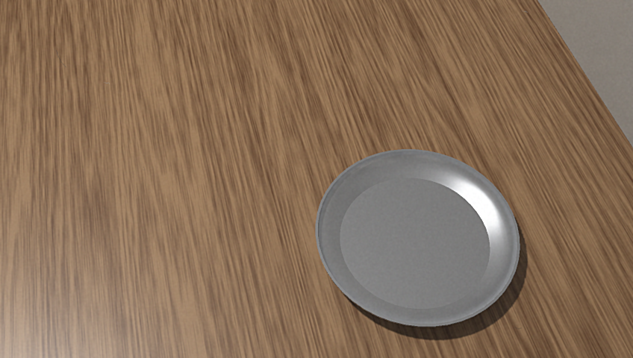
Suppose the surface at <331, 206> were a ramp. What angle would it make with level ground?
approximately 36°
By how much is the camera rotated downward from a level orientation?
approximately 55°
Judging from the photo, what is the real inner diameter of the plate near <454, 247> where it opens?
approximately 14.3 centimeters
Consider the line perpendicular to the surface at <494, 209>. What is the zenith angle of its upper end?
approximately 33°
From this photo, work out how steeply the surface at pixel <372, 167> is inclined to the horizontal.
approximately 37°
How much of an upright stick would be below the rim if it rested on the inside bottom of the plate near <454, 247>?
approximately 1.3 centimeters
